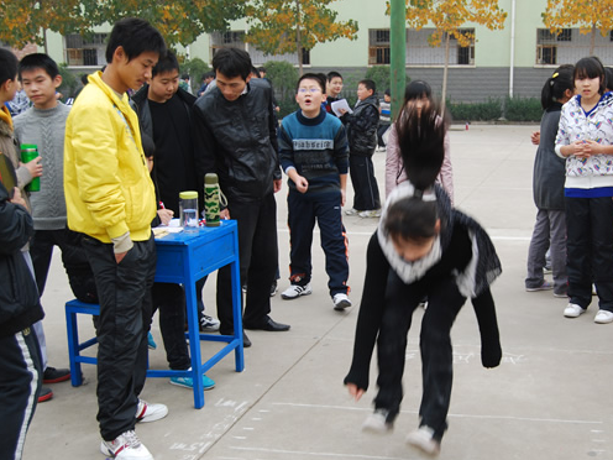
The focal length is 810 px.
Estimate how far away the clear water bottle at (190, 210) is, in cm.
434.8
